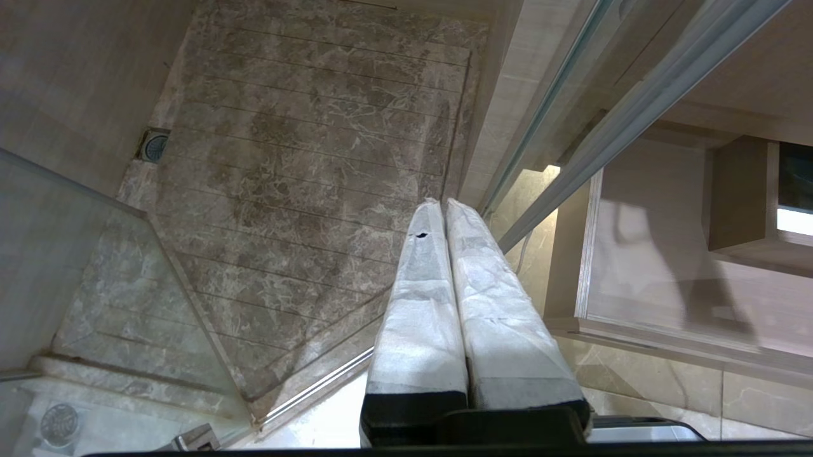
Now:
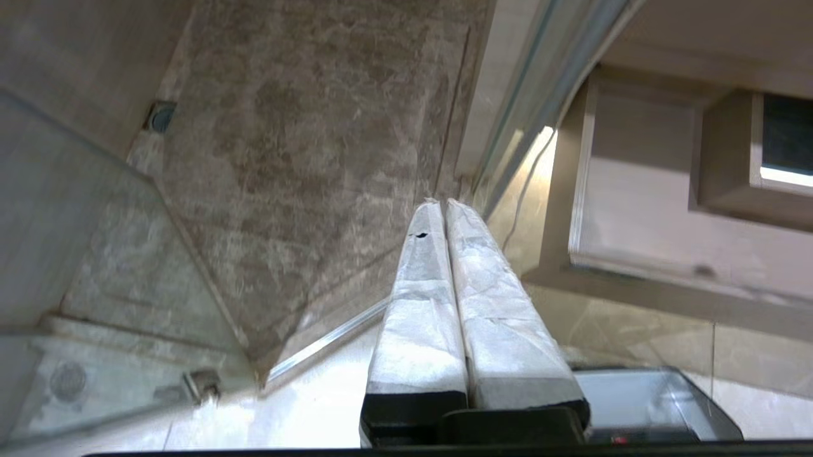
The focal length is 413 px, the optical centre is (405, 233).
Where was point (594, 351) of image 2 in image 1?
[599, 391]
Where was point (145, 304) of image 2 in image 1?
[138, 343]
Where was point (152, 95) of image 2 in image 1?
[145, 123]
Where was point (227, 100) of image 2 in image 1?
[223, 128]
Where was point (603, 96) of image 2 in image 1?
hidden
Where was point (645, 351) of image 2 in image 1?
[651, 391]
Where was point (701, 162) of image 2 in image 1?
[710, 205]
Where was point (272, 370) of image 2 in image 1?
[269, 413]
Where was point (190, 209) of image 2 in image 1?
[184, 243]
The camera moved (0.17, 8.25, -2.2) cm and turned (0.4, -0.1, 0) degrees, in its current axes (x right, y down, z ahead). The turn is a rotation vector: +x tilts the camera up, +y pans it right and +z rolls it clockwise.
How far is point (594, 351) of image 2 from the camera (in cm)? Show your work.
Same point in image 1: (599, 391)
Lens distortion: small
Without the rotation = (599, 391) rotated by (-0.4, 0.1, 0) degrees = (600, 394)
Shift in y = 394 - 351 = 43 px
Pixels from centre = 394 - 233 = 161 px
Depth = (focal length * move down - pixels from centre * move ahead) / shift = (413 * 8.25 - 161 * (-2.2)) / 43 = (3407.25 - (-354.2)) / 43 = 3761.45 / 43 = 87.5 cm
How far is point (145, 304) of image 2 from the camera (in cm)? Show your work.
Same point in image 1: (138, 343)
Lens distortion: small
Without the rotation = (138, 343) rotated by (-0.4, 0.1, 0) degrees = (139, 346)
Shift in y = 346 - 304 = 42 px
Pixels from centre = 346 - 233 = 113 px
Depth = (focal length * move down - pixels from centre * move ahead) / shift = (413 * 8.25 - 113 * (-2.2)) / 42 = (3407.25 - (-248.6)) / 42 = 3655.85 / 42 = 87.0 cm
